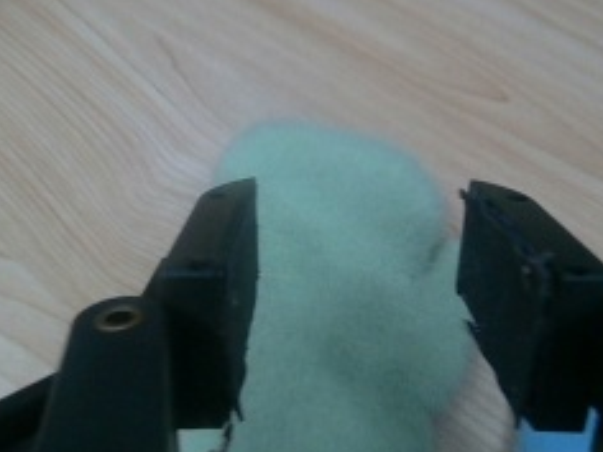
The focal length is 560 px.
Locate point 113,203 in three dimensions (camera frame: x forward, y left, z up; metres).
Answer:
(0.183, 0.062, 0.008)

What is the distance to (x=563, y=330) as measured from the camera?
0.074 meters

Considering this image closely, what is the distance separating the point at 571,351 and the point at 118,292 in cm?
13.1

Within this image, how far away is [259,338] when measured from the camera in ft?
0.486

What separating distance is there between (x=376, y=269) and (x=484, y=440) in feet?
0.177

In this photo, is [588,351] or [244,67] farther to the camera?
[244,67]

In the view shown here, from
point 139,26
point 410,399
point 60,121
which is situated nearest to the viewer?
point 410,399

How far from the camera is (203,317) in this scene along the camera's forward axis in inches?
2.98

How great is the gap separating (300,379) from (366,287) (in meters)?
0.033

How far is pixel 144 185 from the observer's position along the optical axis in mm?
186

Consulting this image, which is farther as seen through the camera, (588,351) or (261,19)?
(261,19)

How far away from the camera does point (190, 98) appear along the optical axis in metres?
0.203

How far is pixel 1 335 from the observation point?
0.163 meters

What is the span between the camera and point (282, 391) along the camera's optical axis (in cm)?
13.9

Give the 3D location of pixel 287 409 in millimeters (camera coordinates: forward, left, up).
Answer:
(136, 3, -44)

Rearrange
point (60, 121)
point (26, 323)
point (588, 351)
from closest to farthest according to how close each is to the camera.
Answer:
point (588, 351) → point (26, 323) → point (60, 121)

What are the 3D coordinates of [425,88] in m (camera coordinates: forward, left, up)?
(0.208, -0.047, 0.052)

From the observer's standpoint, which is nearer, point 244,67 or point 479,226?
point 479,226

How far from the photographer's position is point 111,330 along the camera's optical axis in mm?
69

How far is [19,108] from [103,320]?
6.31 inches

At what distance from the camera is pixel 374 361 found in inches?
5.72

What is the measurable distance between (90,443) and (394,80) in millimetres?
183

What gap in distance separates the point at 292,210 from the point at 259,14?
3.99 inches
